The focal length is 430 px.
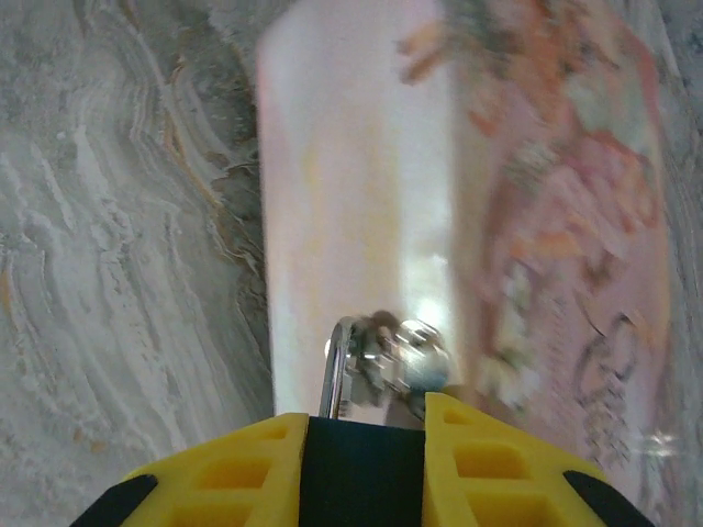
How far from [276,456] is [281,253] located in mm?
72

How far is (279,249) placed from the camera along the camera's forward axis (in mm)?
134

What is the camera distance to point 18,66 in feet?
0.494

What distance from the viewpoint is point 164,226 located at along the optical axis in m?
0.173

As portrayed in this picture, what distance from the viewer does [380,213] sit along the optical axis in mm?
104

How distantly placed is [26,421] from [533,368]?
168 mm

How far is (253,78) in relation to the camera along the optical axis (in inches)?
7.62

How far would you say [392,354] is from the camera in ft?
0.326

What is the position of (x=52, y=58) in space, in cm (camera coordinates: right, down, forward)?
(-11.0, -7.5, 15.6)

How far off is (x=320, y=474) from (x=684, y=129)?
488 millimetres

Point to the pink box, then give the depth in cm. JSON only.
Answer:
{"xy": [363, 198], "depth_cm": 10.8}

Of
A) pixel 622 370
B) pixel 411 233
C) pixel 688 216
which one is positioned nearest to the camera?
pixel 411 233

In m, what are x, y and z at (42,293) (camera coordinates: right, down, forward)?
(-0.111, 0.011, 0.152)

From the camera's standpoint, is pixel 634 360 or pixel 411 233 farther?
pixel 634 360

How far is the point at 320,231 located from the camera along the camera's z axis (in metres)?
0.119

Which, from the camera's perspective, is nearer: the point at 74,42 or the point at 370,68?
the point at 370,68

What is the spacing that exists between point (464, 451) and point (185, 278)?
139 millimetres

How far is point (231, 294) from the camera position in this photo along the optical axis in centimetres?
18.6
